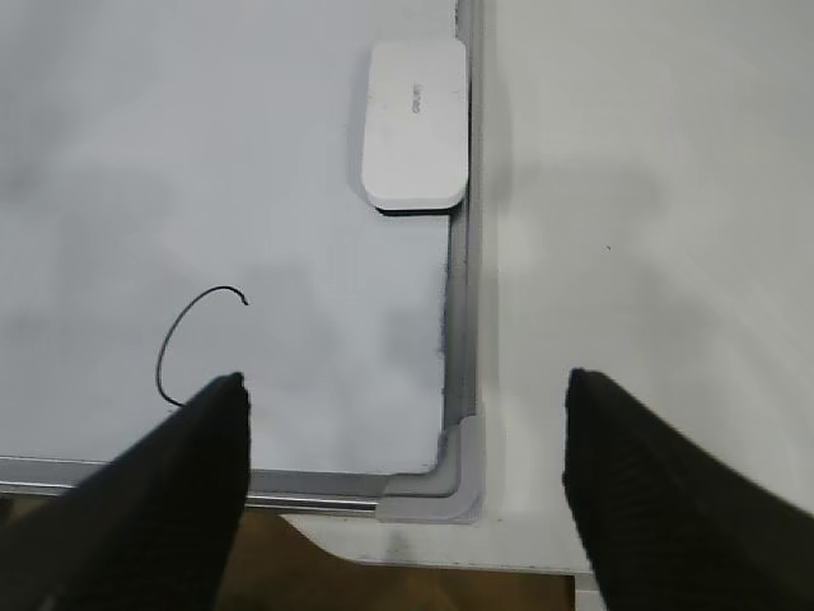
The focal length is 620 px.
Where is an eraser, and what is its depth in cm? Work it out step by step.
Pixel: (413, 124)
Edge pixels: (364, 125), (468, 125)
Size in pixels = 468 - 364 = 104 px
Real size: about 6.0 cm
Depth = focal length * real size / size in pixels = 620 * 6.0 / 104 = 35.8 cm
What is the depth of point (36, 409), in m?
0.317
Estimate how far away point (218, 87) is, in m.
0.428
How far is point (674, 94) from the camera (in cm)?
41.4
